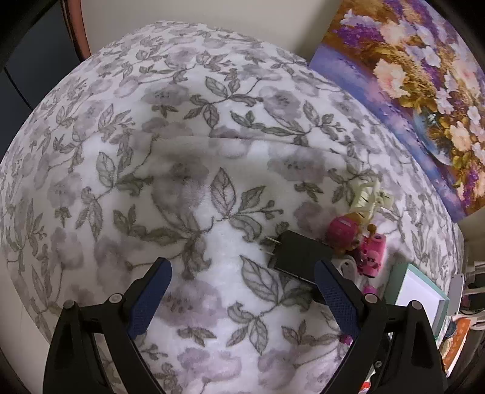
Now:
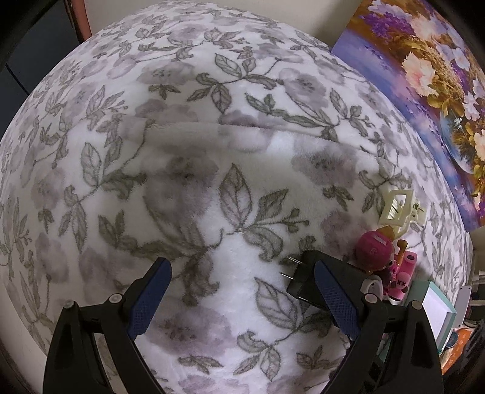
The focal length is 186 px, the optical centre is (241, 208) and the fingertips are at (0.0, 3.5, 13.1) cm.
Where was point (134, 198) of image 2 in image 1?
[144, 195]
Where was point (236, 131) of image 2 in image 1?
[223, 142]
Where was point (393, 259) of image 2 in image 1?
[362, 240]
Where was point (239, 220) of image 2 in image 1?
[225, 210]
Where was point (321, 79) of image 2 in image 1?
[296, 93]
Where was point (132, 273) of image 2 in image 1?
[141, 254]
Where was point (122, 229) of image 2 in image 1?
[133, 220]
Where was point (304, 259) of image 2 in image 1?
[281, 240]
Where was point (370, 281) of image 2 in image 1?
[343, 260]
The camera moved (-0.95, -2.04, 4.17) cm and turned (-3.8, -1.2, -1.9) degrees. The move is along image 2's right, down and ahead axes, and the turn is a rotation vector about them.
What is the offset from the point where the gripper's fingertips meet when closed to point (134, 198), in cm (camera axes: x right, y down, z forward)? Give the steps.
Match in image 1: (144, 195)
Lens distortion: too large to triangulate
Depth ~ 13.5 cm
Right of the camera ~ -8.8 cm
Down from the camera ~ -0.8 cm
Offset = (right, down, depth) - fingertips = (-8.8, -0.8, 13.5) - (0.0, 3.5, 13.1) = (-8.8, -4.3, 0.4) cm
Between the fingers? no
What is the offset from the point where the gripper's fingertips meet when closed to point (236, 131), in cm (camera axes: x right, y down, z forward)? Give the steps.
Match in image 1: (223, 142)
Lens distortion: small
Corrected for the turn = (223, 142) rotated by (3.8, 1.2, 1.9) degrees = (229, 127)
Disparity in x = 229 - 236 = -7 px, too small to triangulate
Depth ~ 14.6 cm
Right of the camera ~ -0.4 cm
Down from the camera ~ -6.4 cm
Offset = (right, down, depth) - fingertips = (-0.4, -6.4, 14.6) - (0.0, 3.5, 13.1) = (-0.4, -9.9, 1.5) cm
Between the fingers? no
